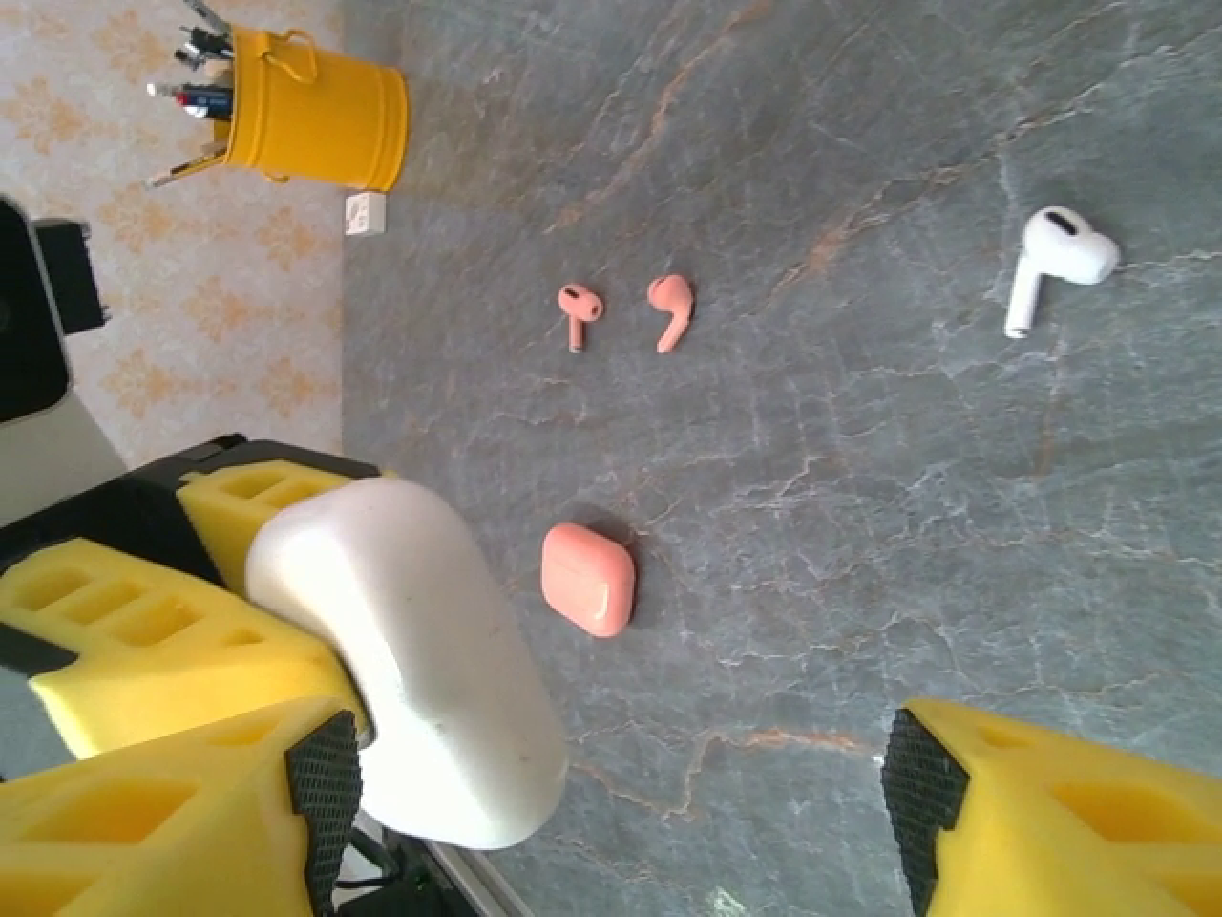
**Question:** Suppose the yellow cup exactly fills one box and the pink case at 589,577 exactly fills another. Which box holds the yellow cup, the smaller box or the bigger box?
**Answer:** The bigger box

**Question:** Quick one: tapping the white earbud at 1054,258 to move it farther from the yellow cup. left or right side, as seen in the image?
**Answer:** Left

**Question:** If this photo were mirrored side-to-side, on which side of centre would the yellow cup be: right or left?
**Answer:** Right

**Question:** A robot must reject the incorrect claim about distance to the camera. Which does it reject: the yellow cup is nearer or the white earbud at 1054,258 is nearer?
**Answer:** The yellow cup is nearer

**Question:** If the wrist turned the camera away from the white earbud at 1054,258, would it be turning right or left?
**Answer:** Left

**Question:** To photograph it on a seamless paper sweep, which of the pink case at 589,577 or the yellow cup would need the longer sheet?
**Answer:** The yellow cup

